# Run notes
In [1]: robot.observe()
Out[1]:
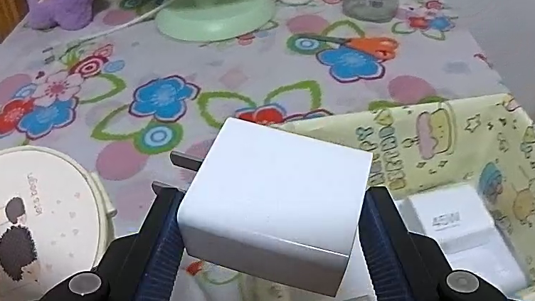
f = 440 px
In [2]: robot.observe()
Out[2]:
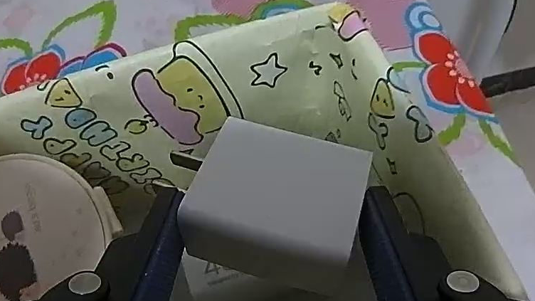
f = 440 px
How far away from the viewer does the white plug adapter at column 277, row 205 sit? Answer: 10.9 cm
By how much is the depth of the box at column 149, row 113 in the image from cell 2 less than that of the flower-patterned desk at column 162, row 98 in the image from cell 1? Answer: 31.8 cm
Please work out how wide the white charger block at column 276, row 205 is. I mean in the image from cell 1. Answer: 4.4 cm
